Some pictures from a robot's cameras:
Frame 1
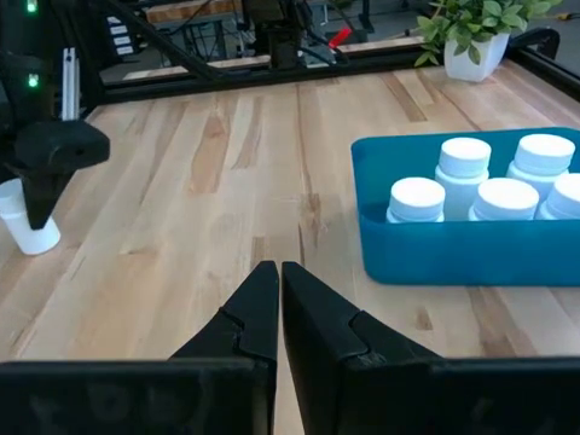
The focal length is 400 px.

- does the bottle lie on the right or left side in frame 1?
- Right
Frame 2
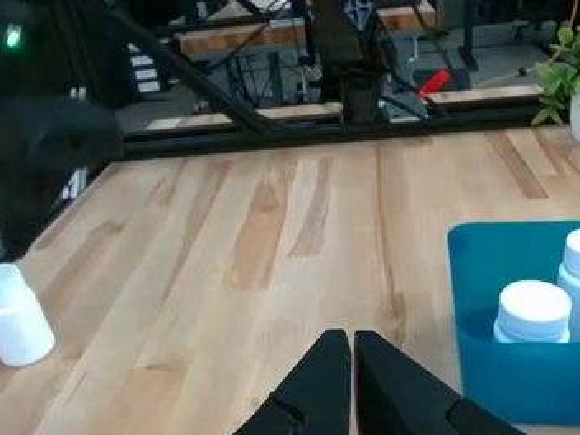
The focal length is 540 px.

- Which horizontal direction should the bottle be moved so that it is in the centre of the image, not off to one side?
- Right
